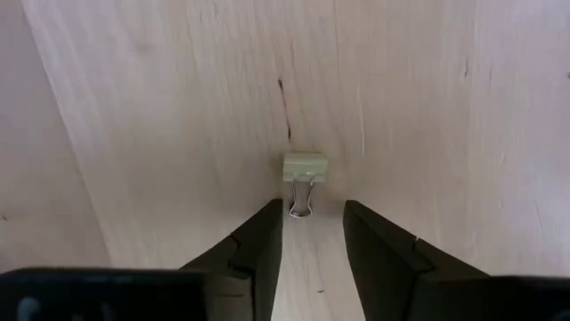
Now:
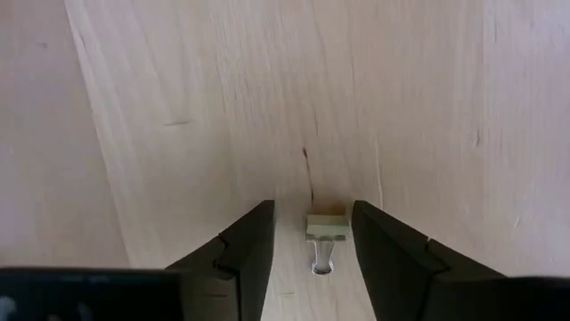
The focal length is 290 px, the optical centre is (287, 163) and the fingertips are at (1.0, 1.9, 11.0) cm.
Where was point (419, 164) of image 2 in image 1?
[405, 100]
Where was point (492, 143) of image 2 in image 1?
[481, 73]
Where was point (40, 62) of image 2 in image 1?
out of view
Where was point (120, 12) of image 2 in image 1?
out of view
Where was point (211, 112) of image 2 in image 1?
[174, 38]
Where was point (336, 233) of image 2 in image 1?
[315, 172]
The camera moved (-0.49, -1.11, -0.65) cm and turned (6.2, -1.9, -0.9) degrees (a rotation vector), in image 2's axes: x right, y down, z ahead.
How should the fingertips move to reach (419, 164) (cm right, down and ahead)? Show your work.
In image 1: (405, 100)
Lens distortion: small
Without the rotation = (405, 100) rotated by (-6.2, 1.9, 0.9) degrees = (415, 133)
Parallax in y = 133 - 164 = -31 px
Pixels from centre = 133 - 163 = -30 px
Depth = (focal length * move down - pixels from centre * move ahead) / parallax = (290 * (-1.11) - (-30) * (-0.65)) / (-31) = (-321.9 - 19.5) / (-31) = -341.4 / (-31) = 11.0 cm
Right of the camera = (x - centre x) * depth / focal length = (419 - 287) * 11.0 / 290 = 5.0 cm
Down from the camera = (y - centre y) * depth / focal length = (164 - 163) * 11.0 / 290 = 0.0 cm
Offset = (right, down, depth) - fingertips = (5.0, 0.0, 11.0) - (1.0, 1.9, 11.0) = (4.0, -1.9, 0.0) cm
Would the fingertips close on that exact spot? maybe
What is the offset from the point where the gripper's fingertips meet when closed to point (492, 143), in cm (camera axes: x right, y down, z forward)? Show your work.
In image 1: (481, 73)
Lens distortion: small
Without the rotation = (481, 73) rotated by (-6.2, 1.9, 0.9) degrees = (491, 108)
Parallax in y = 108 - 143 = -35 px
Pixels from centre = 108 - 163 = -55 px
Depth = (focal length * move down - pixels from centre * move ahead) / parallax = (290 * (-1.11) - (-55) * (-0.65)) / (-35) = (-321.9 - 35.75) / (-35) = -357.65 / (-35) = 10.2 cm
Right of the camera = (x - centre x) * depth / focal length = (492 - 287) * 10.2 / 290 = 7.2 cm
Down from the camera = (y - centre y) * depth / focal length = (143 - 163) * 10.2 / 290 = -0.7 cm
Offset = (right, down, depth) - fingertips = (7.2, -0.7, 10.2) - (1.0, 1.9, 11.0) = (6.2, -2.6, -0.8) cm
Would the fingertips close on that exact spot? no
